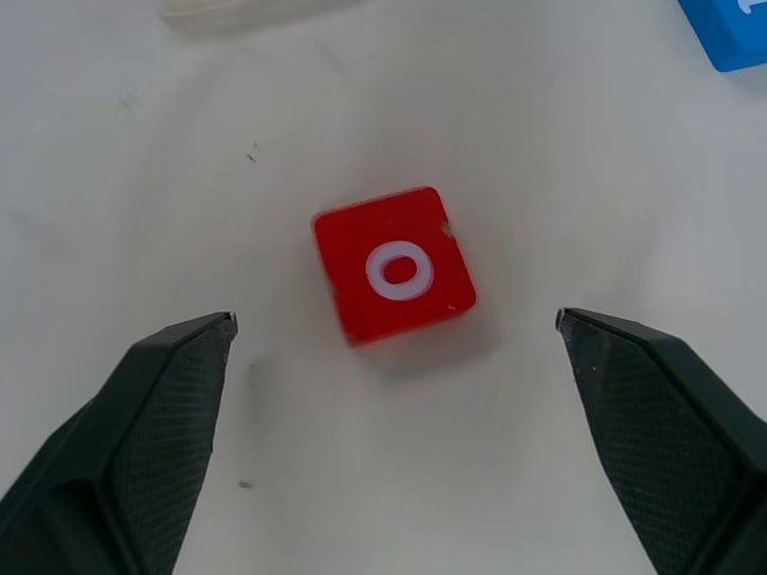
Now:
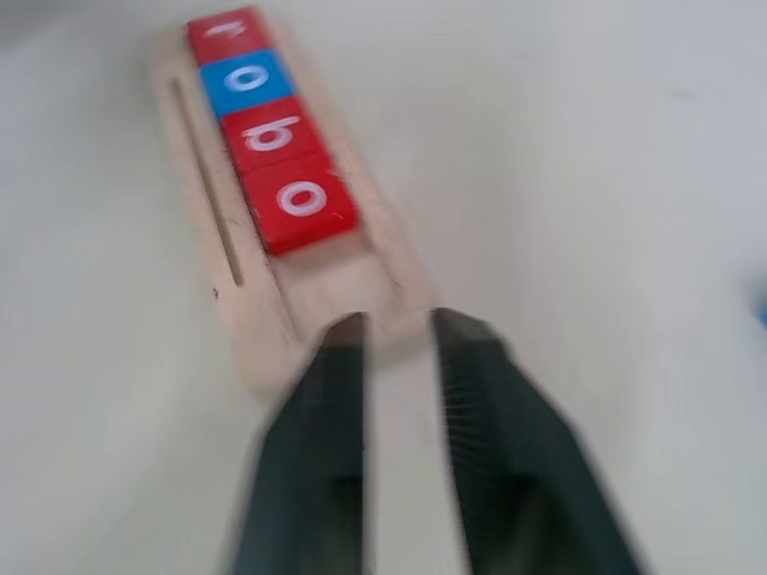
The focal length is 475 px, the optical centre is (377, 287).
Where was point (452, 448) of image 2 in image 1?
on the gripper
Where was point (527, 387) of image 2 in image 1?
on the gripper
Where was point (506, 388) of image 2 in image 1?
on the gripper
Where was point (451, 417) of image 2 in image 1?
on the gripper
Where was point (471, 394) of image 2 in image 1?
on the gripper
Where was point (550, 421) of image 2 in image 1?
on the gripper
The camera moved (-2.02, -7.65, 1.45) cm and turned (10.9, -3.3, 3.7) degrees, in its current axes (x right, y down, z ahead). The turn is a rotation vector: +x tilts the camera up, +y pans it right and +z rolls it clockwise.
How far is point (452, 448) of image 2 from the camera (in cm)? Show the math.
In image 1: it moves with the camera, so can't triangulate
Estimated depth ~ 7.5 cm
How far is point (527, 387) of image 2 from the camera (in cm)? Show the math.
In image 1: it moves with the camera, so can't triangulate
Estimated depth ~ 7.1 cm
